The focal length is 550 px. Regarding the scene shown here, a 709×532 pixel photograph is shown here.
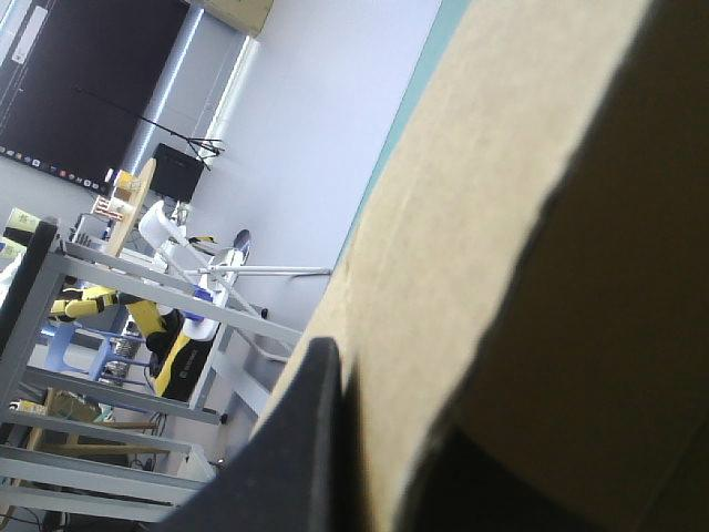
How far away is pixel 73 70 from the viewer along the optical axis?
14.422 ft

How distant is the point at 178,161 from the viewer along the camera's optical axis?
4796mm

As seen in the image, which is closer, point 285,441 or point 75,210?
point 285,441

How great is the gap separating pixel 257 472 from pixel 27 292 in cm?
149.4

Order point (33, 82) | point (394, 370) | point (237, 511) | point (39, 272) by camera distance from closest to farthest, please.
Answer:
point (237, 511)
point (394, 370)
point (39, 272)
point (33, 82)

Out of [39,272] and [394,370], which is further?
[39,272]

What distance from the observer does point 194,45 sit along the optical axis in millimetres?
4824

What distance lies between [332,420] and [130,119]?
5021mm

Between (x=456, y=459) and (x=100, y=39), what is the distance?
5082 millimetres

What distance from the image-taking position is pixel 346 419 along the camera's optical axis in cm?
9.2

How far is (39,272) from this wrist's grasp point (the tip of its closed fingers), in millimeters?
1467

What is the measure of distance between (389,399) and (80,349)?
188.30 inches

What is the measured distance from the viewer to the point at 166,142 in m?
4.79

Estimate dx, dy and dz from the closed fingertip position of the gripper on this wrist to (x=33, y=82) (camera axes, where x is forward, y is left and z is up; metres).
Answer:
(4.167, 2.449, 1.242)

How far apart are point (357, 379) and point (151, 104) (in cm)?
504.1

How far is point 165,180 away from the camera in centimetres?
476.2

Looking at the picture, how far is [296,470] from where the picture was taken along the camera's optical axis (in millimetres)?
71

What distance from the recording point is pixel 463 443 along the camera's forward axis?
0.233 ft

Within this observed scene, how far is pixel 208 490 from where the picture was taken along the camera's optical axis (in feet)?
0.22

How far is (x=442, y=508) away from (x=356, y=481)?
2.1 centimetres

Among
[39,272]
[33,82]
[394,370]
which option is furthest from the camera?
[33,82]

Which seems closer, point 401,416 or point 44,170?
point 401,416

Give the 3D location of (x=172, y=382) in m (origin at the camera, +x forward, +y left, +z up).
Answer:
(3.108, 1.002, -0.815)

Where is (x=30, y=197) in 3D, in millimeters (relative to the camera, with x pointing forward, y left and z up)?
(4380, 2528, 324)

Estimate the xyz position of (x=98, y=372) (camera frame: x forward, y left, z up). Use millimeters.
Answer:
(4176, 1903, -1016)

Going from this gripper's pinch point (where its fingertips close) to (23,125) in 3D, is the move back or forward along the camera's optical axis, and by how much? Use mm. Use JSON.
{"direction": "forward", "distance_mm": 4184}
